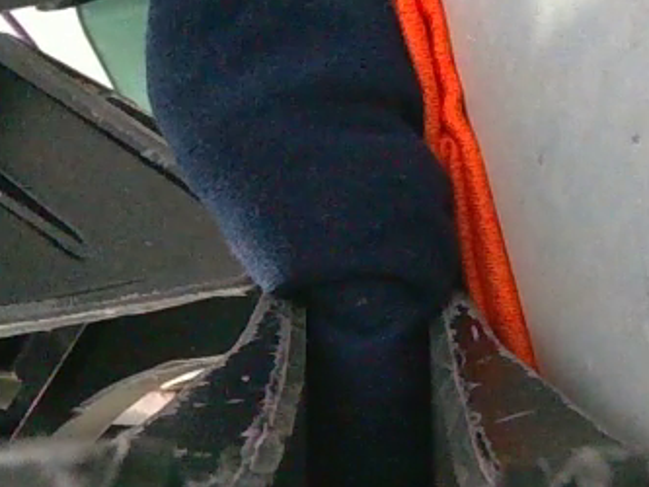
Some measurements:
Taking depth into account, the surface at column 217, row 184 and the surface at column 342, row 34 are 2.9 cm apart.
The depth of the surface at column 342, row 34 is 12.5 cm.
Of the surface at column 443, row 371 and the surface at column 217, row 184, nearest the camera position is the surface at column 443, row 371.
Measured point to point, the surface at column 351, row 69 and the surface at column 466, row 413 are 5.8 cm apart.
As the crow flies, the surface at column 443, row 371 to the surface at column 182, row 322 is 13.1 cm.
